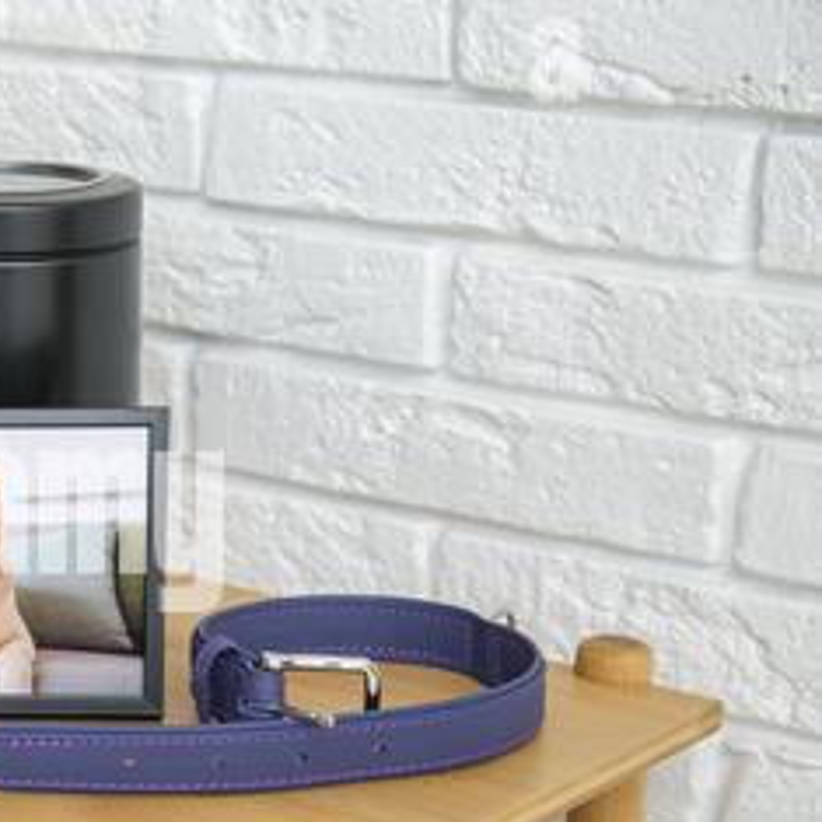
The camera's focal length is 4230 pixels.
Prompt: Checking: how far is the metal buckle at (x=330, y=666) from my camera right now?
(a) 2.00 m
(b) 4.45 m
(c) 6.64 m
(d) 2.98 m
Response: a

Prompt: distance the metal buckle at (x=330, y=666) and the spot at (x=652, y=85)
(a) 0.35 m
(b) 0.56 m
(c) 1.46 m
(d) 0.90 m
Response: a

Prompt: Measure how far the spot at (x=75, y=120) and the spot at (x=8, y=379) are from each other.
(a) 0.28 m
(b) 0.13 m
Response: a

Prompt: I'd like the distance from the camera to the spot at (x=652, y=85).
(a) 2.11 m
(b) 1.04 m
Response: a

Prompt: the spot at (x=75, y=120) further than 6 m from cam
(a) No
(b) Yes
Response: a

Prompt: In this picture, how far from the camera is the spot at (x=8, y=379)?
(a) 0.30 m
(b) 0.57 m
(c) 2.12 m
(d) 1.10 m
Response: c

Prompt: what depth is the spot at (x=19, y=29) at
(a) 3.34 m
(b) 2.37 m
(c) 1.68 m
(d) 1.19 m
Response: b

